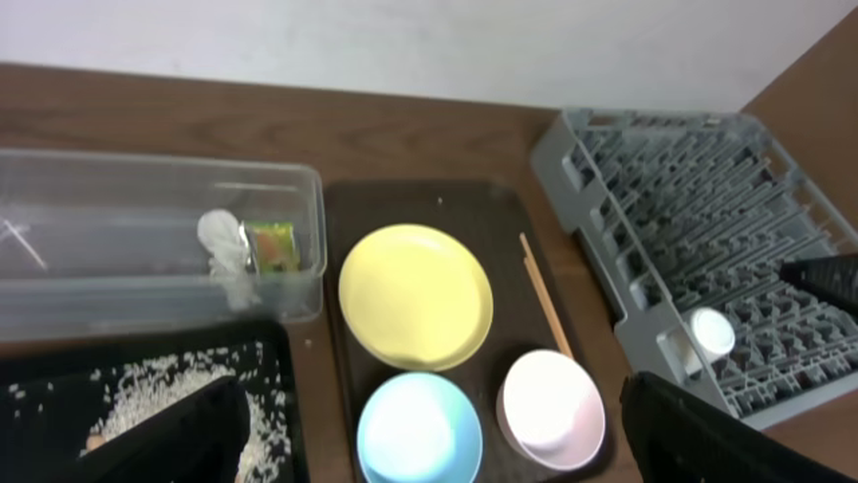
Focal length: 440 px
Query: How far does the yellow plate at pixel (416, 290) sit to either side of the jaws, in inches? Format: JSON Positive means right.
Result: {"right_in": -0.8}
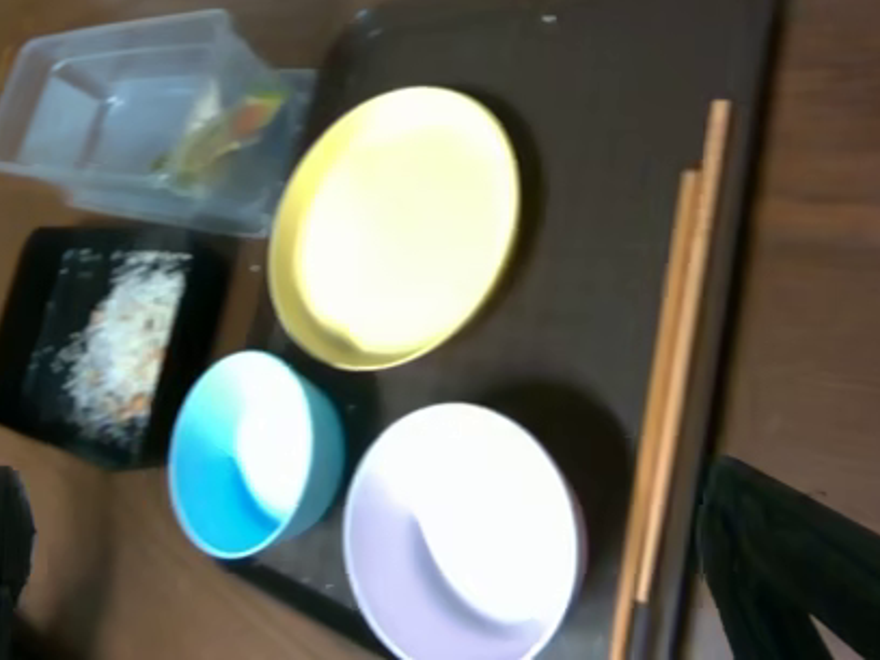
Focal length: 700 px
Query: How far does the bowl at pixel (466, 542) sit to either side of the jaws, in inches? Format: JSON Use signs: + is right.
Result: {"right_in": 2.2}
